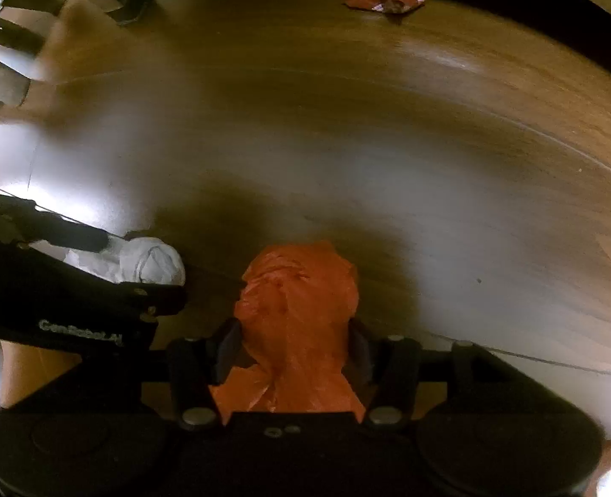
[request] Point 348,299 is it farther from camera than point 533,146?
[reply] No
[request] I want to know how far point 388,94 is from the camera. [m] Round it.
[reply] 0.18 m
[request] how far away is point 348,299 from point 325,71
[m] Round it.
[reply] 0.15 m
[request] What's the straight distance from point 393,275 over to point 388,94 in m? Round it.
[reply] 0.11 m
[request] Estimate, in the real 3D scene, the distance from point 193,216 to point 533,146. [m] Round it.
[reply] 0.24 m
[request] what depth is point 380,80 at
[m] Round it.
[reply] 0.18 m
